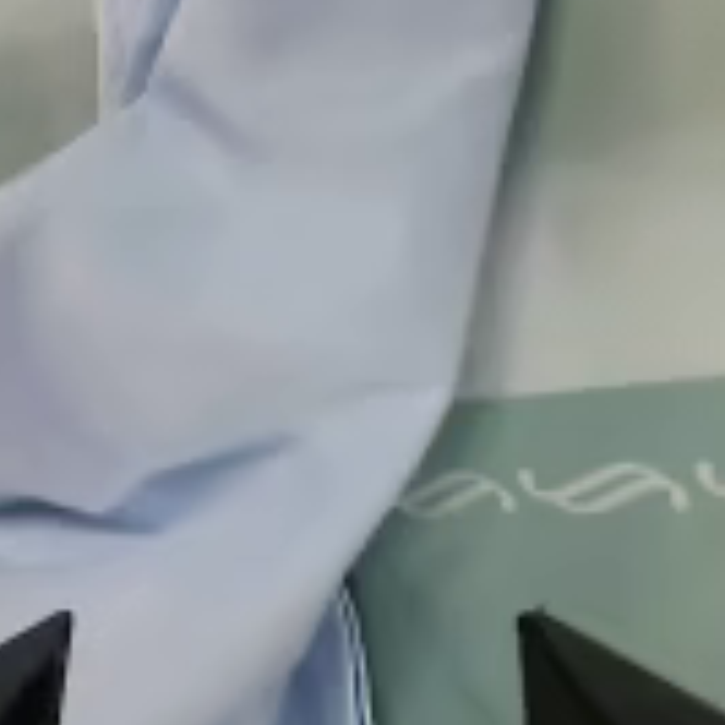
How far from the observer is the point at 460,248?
231 mm

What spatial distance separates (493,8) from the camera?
0.213 metres

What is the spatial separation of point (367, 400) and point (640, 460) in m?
0.057

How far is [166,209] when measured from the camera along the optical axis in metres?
0.264

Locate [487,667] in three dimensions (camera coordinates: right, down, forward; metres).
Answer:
(0.026, 0.063, 0.256)

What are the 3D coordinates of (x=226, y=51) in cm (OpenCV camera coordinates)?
(-2.7, -6.1, 24.7)

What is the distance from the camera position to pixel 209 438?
0.896 ft

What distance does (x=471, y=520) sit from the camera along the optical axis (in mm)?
247

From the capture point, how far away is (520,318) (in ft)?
0.748

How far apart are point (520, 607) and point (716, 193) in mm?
91

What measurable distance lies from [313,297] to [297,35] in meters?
0.050

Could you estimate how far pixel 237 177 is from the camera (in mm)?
254

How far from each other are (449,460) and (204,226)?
0.071 meters

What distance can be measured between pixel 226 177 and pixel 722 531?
118 mm

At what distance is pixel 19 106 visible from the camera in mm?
287

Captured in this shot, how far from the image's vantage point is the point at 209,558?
0.920 ft

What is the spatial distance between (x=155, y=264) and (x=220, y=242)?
1.7cm

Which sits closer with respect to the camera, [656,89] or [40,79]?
[656,89]

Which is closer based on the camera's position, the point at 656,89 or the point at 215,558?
the point at 656,89

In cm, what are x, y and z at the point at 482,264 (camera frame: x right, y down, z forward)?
(2.2, -1.8, 22.9)
